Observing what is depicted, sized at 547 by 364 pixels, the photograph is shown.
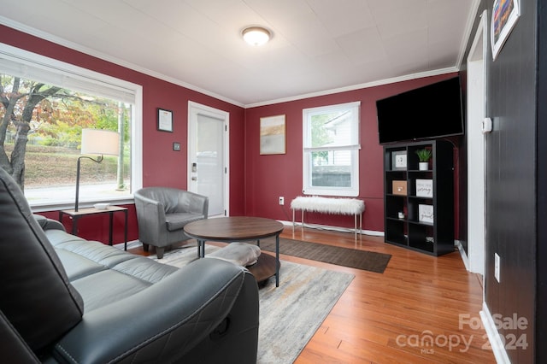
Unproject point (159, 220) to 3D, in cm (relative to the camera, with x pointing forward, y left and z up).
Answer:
(294, 128, -44)

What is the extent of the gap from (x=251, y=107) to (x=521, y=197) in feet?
15.6

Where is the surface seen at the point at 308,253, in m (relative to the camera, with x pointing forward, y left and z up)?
(3.16, -0.43, -0.86)

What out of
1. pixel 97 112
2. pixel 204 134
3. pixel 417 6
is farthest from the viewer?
pixel 204 134

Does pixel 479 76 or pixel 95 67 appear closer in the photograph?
pixel 479 76

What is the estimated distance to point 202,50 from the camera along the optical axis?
9.86 ft

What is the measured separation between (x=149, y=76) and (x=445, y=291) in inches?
165

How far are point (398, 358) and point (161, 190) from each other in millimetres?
3171

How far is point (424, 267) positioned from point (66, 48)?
442 centimetres

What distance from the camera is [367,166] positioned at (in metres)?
4.13

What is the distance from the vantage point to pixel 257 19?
239cm

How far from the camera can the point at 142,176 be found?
3504 millimetres

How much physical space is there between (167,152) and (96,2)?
78.3 inches

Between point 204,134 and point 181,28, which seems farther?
point 204,134

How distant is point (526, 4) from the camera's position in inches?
39.4

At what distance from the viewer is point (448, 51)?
3041 mm

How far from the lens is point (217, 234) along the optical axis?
211cm

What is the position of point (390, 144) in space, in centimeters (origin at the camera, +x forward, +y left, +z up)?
(355, -159, 51)

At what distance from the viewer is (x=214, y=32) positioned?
8.59ft

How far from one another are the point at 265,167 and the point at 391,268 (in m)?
3.13

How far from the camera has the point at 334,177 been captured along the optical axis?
14.7 feet

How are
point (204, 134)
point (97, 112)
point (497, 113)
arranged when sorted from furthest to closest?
point (204, 134)
point (97, 112)
point (497, 113)

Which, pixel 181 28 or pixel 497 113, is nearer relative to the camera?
pixel 497 113
